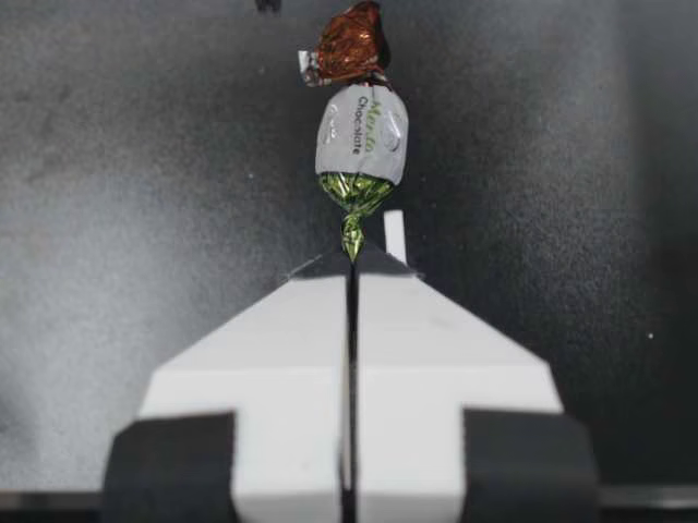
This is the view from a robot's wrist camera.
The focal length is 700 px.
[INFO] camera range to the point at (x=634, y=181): 13.7 inches
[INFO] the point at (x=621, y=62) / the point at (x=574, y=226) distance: 3.8 inches
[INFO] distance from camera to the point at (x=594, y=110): 14.2 inches
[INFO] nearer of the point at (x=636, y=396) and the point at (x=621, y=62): The point at (x=636, y=396)
